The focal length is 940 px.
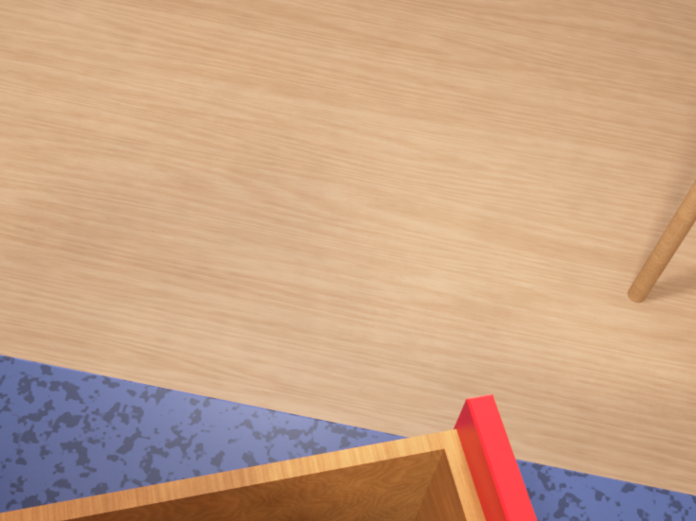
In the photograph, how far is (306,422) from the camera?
0.550 meters

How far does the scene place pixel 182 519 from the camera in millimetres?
409

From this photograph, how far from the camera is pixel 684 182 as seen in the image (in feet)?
5.170

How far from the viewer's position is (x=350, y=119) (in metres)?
1.589

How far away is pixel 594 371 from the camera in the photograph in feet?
4.423

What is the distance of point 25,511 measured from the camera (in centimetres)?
38.1

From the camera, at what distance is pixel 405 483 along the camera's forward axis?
17.25 inches

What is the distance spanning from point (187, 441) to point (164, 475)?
0.077ft

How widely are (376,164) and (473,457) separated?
116.2cm

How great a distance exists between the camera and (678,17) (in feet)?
5.989

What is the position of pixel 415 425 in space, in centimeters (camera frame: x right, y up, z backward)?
(9.1, -22.4, -127.3)

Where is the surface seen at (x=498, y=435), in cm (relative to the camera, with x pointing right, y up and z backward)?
(6.2, -7.3, -38.9)

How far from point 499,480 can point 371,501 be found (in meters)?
0.090

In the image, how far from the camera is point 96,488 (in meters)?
0.516

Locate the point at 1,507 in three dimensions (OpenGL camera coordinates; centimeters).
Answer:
(-18.6, -13.2, -50.5)

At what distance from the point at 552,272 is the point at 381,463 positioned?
1078 millimetres
